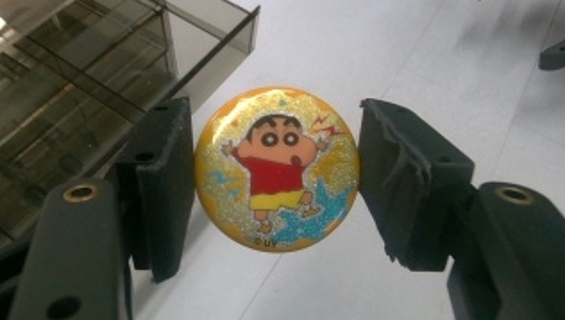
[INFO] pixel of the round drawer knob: Not in the image.
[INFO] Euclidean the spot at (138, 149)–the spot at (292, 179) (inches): 1.4
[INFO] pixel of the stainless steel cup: Not in view.
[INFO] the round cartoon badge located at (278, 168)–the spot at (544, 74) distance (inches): 13.4
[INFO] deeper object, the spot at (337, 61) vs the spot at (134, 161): spot at (337, 61)
